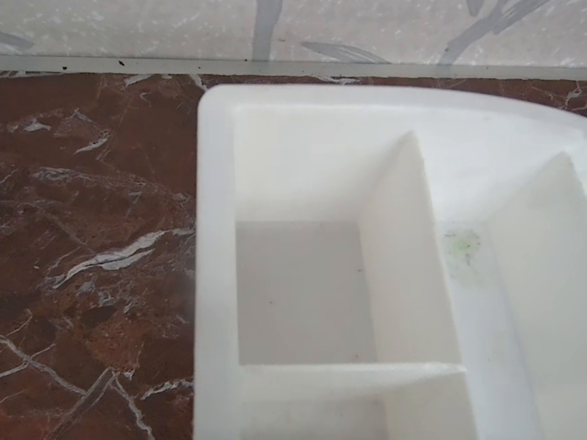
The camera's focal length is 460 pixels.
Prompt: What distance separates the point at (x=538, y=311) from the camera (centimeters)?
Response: That's 17.4 cm.

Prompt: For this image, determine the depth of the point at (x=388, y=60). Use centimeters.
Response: 53.0 cm.

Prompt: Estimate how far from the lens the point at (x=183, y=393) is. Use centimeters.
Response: It's roughly 33.7 cm from the lens.

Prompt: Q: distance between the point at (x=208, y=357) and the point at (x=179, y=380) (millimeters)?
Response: Looks like 270 mm.

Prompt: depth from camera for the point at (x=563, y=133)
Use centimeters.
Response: Around 15.4 cm.

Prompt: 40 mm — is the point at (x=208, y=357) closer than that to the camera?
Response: Nope.

